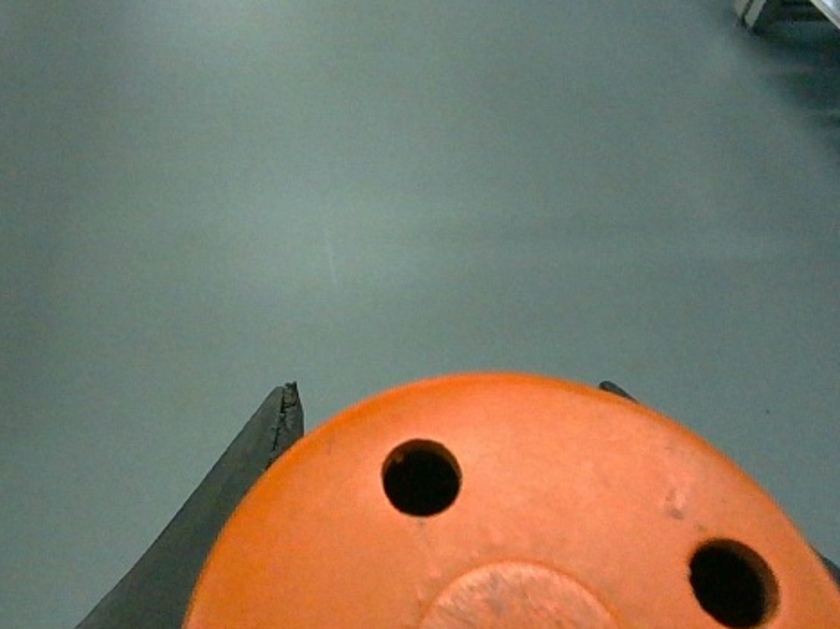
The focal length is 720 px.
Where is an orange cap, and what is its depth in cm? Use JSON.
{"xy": [527, 565], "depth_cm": 6.5}
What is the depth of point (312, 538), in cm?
6.9
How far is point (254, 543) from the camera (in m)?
0.070
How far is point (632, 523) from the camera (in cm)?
6.6
